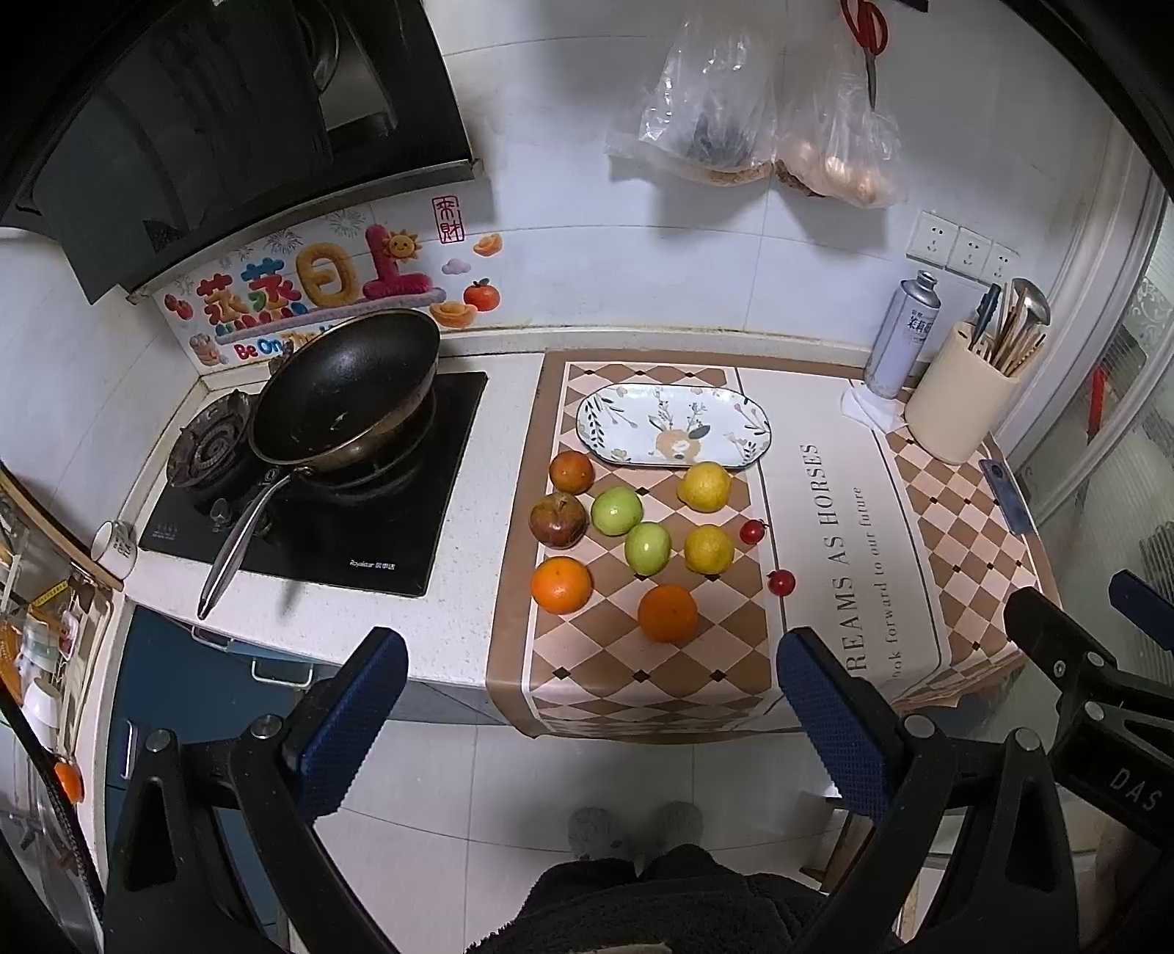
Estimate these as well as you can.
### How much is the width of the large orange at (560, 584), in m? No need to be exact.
0.07 m

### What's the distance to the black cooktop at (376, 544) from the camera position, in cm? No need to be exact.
54 cm

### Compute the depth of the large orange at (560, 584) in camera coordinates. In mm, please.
467 mm

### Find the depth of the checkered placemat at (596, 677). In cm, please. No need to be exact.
45 cm

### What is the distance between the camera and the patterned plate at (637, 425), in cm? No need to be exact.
64 cm

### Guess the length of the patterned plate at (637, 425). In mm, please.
279 mm

